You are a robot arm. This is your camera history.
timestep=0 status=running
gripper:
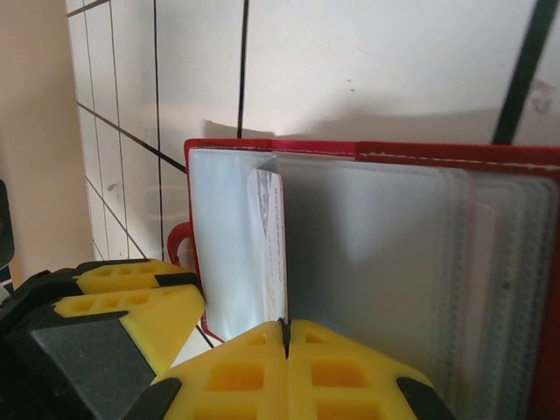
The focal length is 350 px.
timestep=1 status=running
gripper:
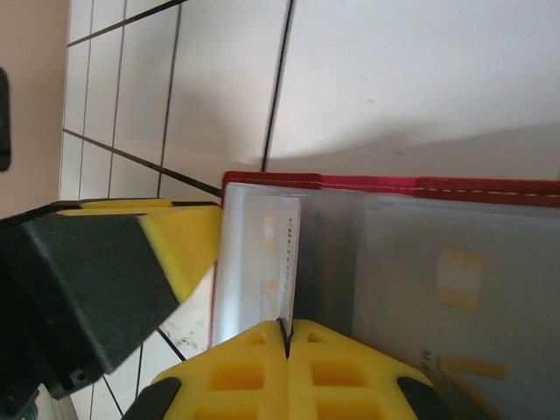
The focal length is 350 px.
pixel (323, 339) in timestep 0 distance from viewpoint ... 78 millimeters.
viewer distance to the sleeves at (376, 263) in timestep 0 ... 91 millimeters.
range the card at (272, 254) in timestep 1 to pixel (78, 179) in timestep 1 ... 340 millimeters.
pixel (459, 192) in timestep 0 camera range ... 72 millimeters.
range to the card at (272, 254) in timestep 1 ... 118 millimeters.
